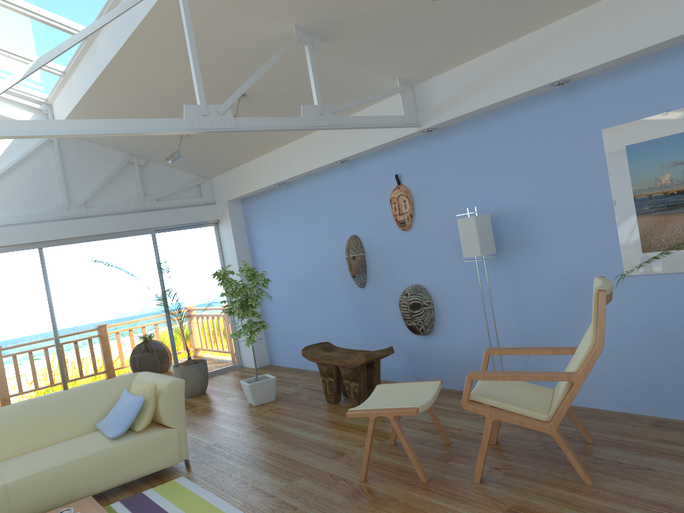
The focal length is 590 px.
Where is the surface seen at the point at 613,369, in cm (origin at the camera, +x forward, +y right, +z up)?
(393, 180, -75)

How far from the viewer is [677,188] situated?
11.3 ft

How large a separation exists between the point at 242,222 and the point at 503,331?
164 inches

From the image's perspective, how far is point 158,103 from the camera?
5.68 m

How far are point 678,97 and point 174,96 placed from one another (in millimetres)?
4103

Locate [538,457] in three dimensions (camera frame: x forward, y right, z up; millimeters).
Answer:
(3445, 1140, -1167)

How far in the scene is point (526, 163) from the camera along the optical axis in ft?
13.9

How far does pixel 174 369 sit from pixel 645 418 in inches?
187

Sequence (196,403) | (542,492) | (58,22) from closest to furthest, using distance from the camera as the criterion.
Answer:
(542,492) → (58,22) → (196,403)

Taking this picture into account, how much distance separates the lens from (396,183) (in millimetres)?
5335

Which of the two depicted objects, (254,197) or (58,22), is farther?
(254,197)

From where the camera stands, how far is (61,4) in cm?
479

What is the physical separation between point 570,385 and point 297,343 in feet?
14.6

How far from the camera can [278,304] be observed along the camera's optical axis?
738cm

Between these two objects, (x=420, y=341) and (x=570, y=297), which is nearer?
(x=570, y=297)

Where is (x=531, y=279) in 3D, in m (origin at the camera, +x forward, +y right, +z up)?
(4.34, 1.39, -0.17)

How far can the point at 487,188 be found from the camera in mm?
4530

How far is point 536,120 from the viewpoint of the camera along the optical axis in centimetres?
411

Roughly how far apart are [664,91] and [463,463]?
8.12ft

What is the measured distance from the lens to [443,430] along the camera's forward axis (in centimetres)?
391

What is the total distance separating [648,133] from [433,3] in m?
1.51

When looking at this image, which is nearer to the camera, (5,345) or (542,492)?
(542,492)

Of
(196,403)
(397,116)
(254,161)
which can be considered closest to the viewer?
(397,116)
